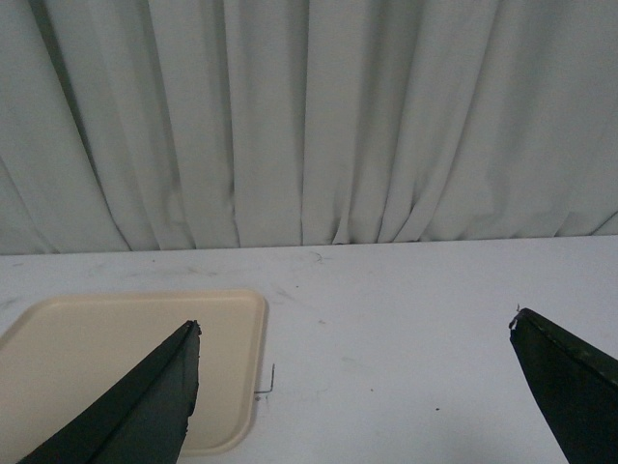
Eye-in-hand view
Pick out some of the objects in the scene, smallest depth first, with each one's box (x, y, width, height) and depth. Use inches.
1. beige plastic tray: [0, 290, 266, 174]; 17.1 in
2. gray curtain: [0, 0, 618, 254]; 18.6 in

